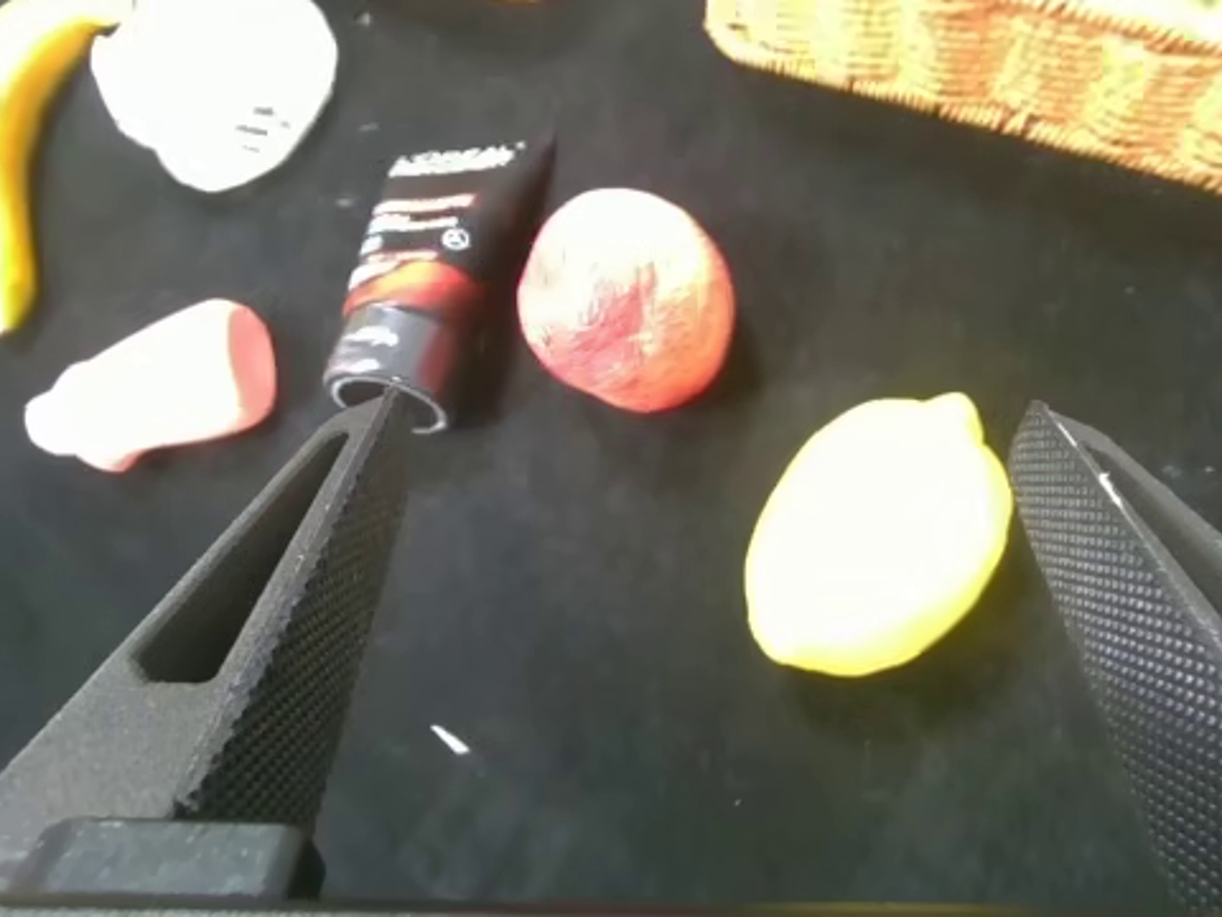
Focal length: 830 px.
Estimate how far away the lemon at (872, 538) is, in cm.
22.1
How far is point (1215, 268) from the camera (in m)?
0.248
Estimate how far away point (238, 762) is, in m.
0.074
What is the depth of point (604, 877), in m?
0.268
